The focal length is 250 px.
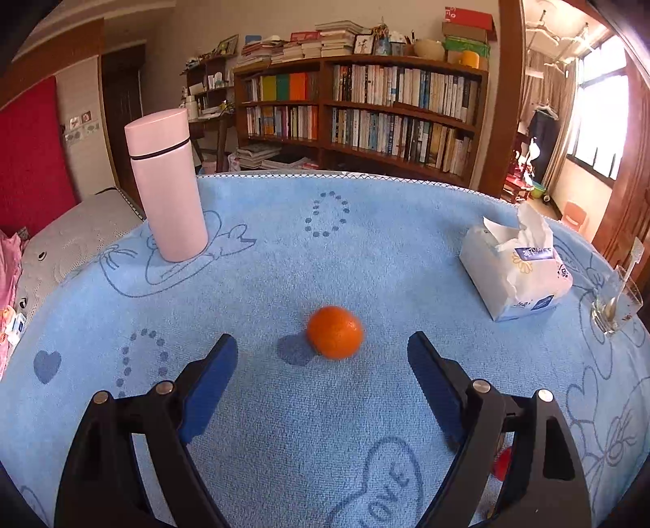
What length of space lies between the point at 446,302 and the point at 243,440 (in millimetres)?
197

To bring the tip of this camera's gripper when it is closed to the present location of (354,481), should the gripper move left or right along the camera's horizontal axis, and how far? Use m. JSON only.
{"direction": "right", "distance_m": 0.019}

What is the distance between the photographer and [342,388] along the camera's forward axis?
0.497ft

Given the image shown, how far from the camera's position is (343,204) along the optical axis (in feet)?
0.972

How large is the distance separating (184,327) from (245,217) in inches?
6.47

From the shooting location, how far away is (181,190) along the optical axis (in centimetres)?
20.5

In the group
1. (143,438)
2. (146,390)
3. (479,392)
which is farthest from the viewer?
(146,390)

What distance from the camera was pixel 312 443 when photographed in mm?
124

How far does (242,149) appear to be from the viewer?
1667mm

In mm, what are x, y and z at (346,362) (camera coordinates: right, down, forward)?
(17, 66, 166)

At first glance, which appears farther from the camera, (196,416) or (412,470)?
(412,470)

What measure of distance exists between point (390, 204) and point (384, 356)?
19.1cm

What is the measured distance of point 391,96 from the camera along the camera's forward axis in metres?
0.953

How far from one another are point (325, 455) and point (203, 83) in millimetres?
2719

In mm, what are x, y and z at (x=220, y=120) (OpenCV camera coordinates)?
(-745, -1078, 1493)

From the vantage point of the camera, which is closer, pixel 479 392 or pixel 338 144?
pixel 479 392

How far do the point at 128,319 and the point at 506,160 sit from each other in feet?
4.636

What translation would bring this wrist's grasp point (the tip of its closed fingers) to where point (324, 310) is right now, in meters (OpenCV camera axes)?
(0.002, -0.007, 0.034)

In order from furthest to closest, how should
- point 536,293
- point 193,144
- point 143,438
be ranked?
1. point 193,144
2. point 536,293
3. point 143,438

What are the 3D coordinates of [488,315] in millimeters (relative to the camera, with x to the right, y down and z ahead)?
(155, 45, 193)

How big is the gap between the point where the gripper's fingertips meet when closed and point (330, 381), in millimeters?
48

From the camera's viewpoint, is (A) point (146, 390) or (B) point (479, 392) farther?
(A) point (146, 390)

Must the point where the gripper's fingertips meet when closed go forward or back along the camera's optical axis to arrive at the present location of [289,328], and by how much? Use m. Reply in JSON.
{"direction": "forward", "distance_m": 0.054}

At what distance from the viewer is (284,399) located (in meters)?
0.144

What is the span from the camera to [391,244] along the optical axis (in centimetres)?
25.8

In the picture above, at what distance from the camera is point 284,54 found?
3.412 feet

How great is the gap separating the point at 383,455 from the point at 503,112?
134.8cm
